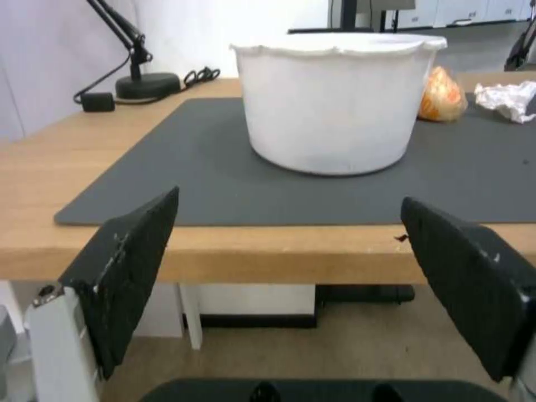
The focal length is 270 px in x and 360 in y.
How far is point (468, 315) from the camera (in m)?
0.085
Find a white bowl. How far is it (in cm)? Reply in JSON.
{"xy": [333, 101], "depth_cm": 22.3}
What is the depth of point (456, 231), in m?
0.089
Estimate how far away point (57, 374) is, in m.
0.057
